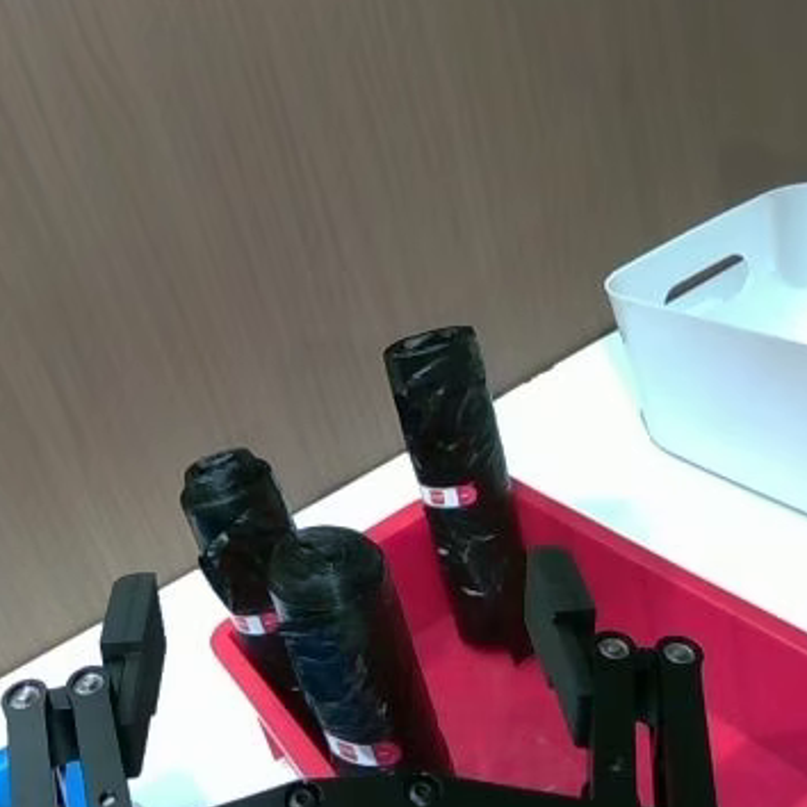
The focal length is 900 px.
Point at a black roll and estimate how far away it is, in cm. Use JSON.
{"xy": [356, 666], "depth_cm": 29.6}
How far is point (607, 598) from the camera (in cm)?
42.1
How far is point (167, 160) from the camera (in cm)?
55.1
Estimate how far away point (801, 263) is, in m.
0.621
